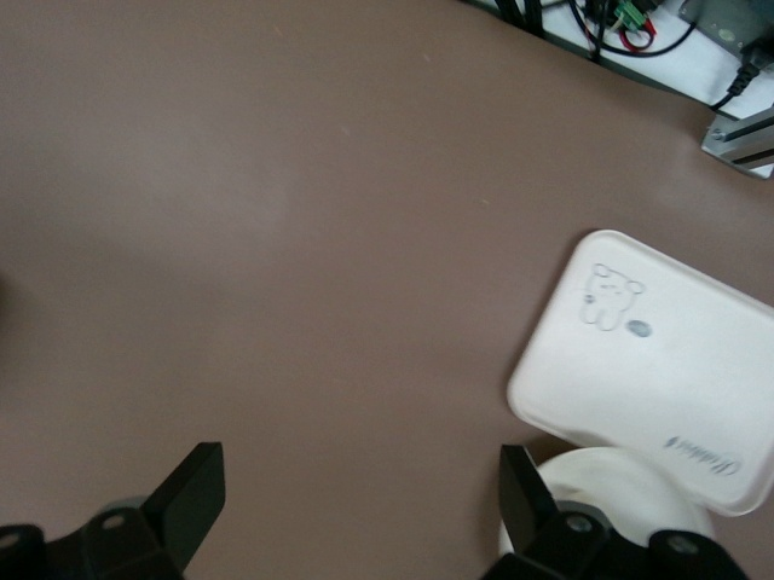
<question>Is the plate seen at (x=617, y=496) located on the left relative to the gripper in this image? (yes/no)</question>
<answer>no</answer>
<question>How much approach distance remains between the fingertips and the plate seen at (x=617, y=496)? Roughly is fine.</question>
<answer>32 cm</answer>
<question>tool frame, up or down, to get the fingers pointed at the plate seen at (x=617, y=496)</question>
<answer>down</answer>
